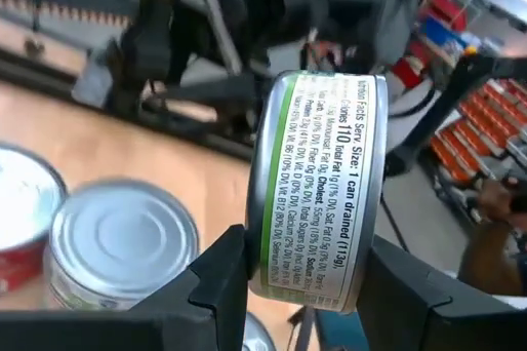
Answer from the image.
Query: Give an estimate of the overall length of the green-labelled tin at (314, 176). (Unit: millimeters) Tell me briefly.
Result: The actual length of the green-labelled tin at (314, 176) is close to 71 mm.
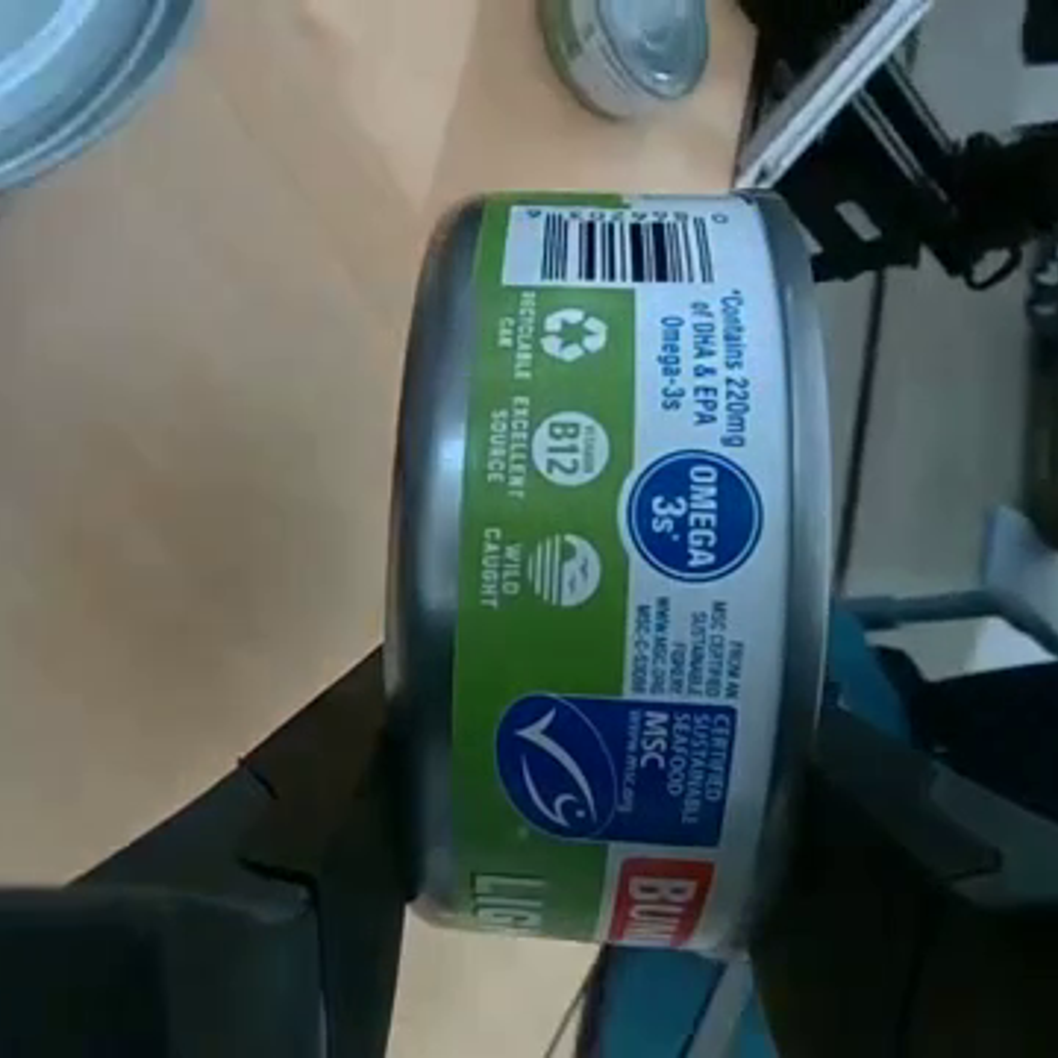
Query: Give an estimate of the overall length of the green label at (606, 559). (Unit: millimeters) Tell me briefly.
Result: The actual length of the green label at (606, 559) is close to 70 mm.
